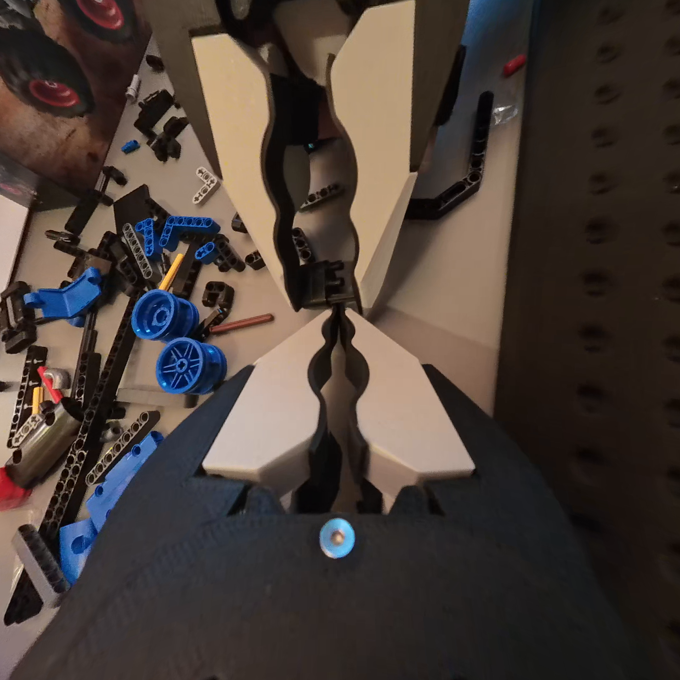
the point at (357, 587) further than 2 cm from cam yes
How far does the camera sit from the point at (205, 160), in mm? ~211 mm
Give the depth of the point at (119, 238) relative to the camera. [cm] ~21.6 cm
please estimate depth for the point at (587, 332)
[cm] ~10.6 cm
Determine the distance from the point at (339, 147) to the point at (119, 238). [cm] ~17.7 cm
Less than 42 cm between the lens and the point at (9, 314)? yes
